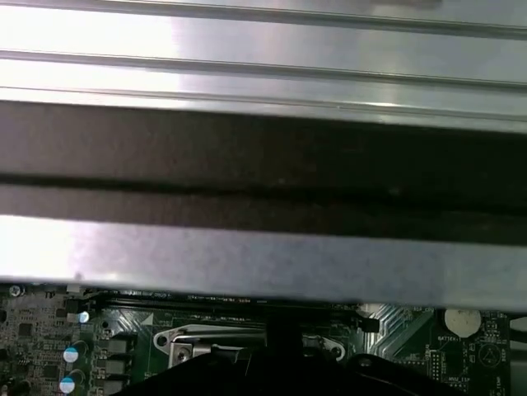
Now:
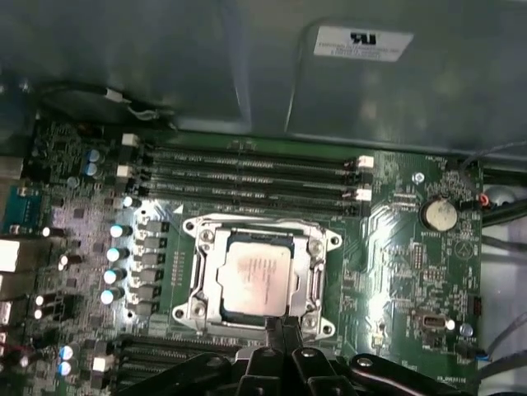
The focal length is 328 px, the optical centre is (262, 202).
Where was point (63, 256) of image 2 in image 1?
[2, 394]
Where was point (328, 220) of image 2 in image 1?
[328, 327]
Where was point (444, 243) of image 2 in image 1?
[466, 349]
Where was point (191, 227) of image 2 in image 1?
[163, 342]
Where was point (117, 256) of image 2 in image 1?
[72, 387]
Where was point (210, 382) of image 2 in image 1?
on the gripper
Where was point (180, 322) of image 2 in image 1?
out of view
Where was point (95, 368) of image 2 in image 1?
out of view
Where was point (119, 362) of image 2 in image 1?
out of view
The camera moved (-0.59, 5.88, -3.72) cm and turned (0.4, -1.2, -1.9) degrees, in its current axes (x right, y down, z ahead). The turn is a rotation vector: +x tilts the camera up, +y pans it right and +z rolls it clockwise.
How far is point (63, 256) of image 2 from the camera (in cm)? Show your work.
Same point in image 1: (2, 394)
Lens distortion: small
Corrected for the turn = (2, 394) rotated by (-0.4, 1.2, 1.9) degrees = (6, 385)
Shift in y = 385 − 256 = 129 px
Pixels from centre = 385 − 202 = 183 px
Depth = (focal length × move down − pixels from centre × move ahead) / shift = (328 × 5.88 − 183 × (-3.72)) / 129 = (1928.64 − (-680.76)) / 129 = 2609.4 / 129 = 20.2 cm
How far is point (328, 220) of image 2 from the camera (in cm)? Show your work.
Same point in image 1: (328, 327)
Lens distortion: small
Corrected for the turn = (328, 327) rotated by (-0.4, 1.2, 1.9) degrees = (331, 332)
Shift in y = 332 − 220 = 112 px
Pixels from centre = 332 − 202 = 130 px
Depth = (focal length × move down − pixels from centre × move ahead) / shift = (328 × 5.88 − 130 × (-3.72)) / 112 = (1928.64 − (-483.6)) / 112 = 2412.24 / 112 = 21.5 cm
